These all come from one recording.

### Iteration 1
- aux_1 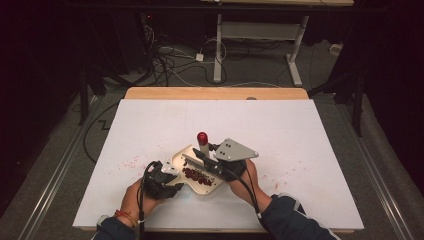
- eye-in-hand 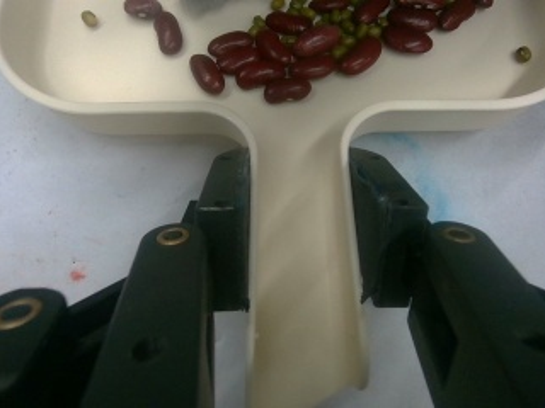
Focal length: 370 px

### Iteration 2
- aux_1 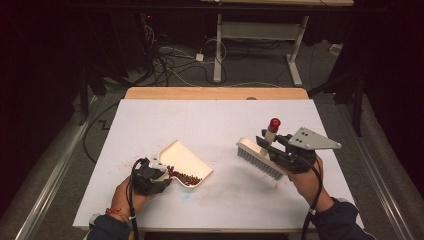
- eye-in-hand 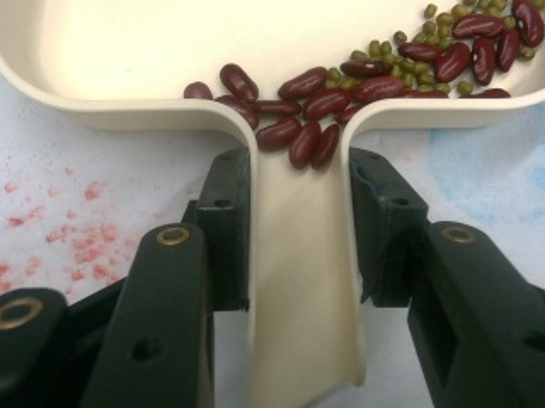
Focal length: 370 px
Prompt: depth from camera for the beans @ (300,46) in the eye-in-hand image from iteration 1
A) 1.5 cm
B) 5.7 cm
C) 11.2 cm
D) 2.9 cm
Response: C)

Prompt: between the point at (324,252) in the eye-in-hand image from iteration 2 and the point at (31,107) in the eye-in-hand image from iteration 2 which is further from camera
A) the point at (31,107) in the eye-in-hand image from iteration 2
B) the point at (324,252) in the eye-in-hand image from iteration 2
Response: A)

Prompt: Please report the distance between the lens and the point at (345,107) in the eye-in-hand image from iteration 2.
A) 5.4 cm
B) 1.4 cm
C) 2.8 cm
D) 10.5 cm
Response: D)

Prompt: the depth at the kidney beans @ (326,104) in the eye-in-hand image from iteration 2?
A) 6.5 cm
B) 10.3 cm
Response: B)

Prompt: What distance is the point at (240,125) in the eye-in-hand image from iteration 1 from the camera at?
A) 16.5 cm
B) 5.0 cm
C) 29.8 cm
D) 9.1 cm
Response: D)

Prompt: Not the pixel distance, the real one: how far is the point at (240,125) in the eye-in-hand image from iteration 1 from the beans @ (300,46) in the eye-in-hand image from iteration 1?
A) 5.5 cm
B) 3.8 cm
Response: B)

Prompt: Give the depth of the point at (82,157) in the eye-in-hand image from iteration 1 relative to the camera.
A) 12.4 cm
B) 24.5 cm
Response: A)

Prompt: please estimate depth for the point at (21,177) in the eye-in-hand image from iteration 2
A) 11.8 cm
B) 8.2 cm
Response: A)

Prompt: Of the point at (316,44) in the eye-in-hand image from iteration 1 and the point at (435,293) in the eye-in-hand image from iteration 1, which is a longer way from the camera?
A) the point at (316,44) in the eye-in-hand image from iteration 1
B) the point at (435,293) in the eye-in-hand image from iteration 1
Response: A)

